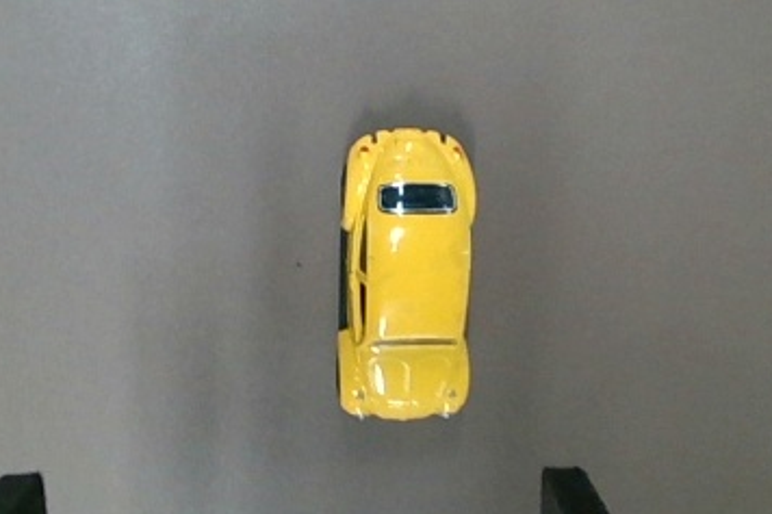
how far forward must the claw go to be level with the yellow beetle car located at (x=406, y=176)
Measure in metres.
0.135 metres
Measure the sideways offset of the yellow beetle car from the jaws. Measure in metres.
right 0.031 metres
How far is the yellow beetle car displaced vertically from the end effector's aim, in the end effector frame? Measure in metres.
up 0.044 metres
